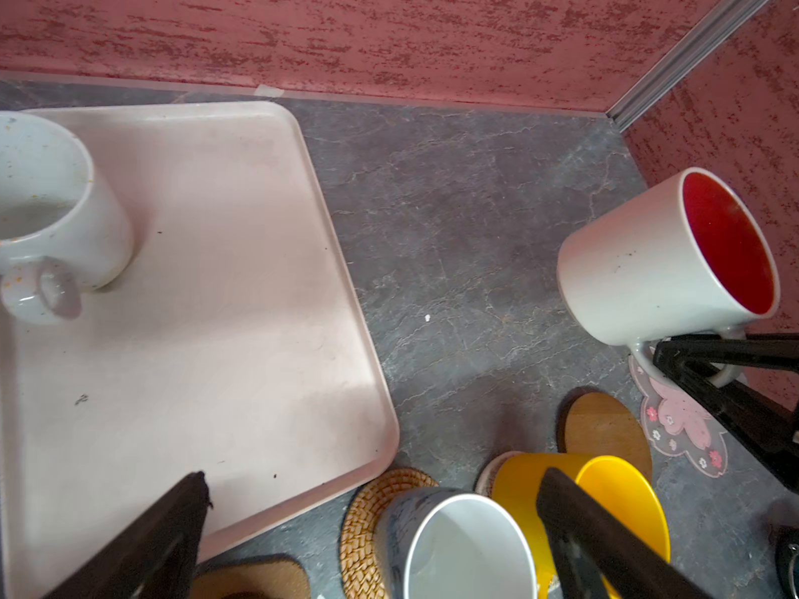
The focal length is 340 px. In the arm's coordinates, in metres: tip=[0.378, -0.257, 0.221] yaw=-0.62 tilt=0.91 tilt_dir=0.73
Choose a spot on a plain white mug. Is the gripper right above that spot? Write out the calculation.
Plain white mug: pixel (11, 197)
Spot straight below the gripper: (303, 468)
Error right in the picture ≈ -0.231 m
Error up in the picture ≈ 0.175 m
Picture right, in the arm's axes = (cos(yaw), sin(yaw)) = (cos(-0.62), sin(-0.62)) = (0.814, -0.581)
Picture up, in the arm's axes = (-sin(yaw), cos(yaw)) = (0.581, 0.814)
Move = error right × picture right + error up × picture up = -0.231 × (0.814, -0.581) + 0.175 × (0.581, 0.814) = (-0.086, 0.277) m
Goal = tip + move = (0.378, -0.257) + (-0.086, 0.277) = (0.292, 0.020) m
Distance to move = √((-0.086)² + 0.277²) = 0.290 m
Lined up (within 0.02 m)? 0.290 ≥ 0.02, so no
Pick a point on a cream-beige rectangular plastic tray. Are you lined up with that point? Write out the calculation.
Cream-beige rectangular plastic tray: pixel (208, 311)
Spot straight below the gripper: (303, 468)
Error right in the picture ≈ -0.092 m
Error up in the picture ≈ 0.119 m
Picture right, in the arm's axes = (cos(yaw), sin(yaw)) = (cos(-0.62), sin(-0.62)) = (0.814, -0.581)
Picture up, in the arm's axes = (-sin(yaw), cos(yaw)) = (0.581, 0.814)
Move = error right × picture right + error up × picture up = -0.092 × (0.814, -0.581) + 0.119 × (0.581, 0.814) = (-0.006, 0.150) m
Goal = tip + move = (0.378, -0.257) + (-0.006, 0.150) = (0.372, -0.107) m
Distance to move = √((-0.006)² + 0.150²) = 0.150 m
Lined up (within 0.02 m)? 0.150 ≥ 0.02, so no
